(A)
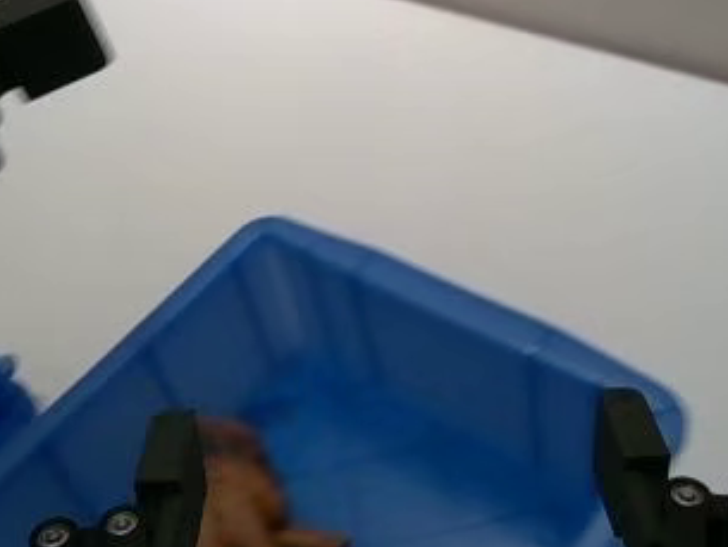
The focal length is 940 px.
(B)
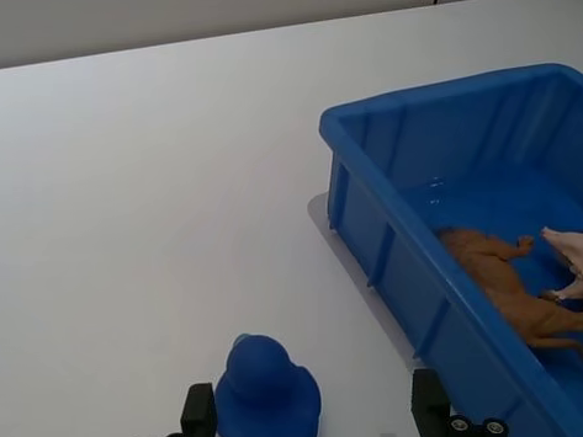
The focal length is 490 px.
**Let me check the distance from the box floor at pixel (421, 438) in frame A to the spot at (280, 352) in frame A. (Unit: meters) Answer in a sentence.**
The distance from the box floor at pixel (421, 438) in frame A to the spot at (280, 352) in frame A is 0.071 meters.

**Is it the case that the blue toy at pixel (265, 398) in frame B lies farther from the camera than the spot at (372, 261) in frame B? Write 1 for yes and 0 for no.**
0

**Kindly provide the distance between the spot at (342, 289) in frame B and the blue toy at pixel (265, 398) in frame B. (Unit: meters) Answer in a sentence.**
A straight line from the spot at (342, 289) in frame B to the blue toy at pixel (265, 398) in frame B would be 0.100 meters long.

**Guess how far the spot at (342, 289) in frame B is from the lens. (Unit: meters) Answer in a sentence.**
Seen from the camera, the spot at (342, 289) in frame B lies at a depth of 0.266 meters.

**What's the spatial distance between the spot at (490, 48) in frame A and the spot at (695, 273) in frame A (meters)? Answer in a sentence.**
Measured point to point, the spot at (490, 48) in frame A and the spot at (695, 273) in frame A are 0.198 meters apart.

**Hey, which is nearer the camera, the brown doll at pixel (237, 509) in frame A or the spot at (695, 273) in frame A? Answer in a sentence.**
Of the brown doll at pixel (237, 509) in frame A and the spot at (695, 273) in frame A, the lower depth value goes to the brown doll at pixel (237, 509) in frame A.

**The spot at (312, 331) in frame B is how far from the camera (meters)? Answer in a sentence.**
The spot at (312, 331) in frame B is at a depth of 0.248 meters.

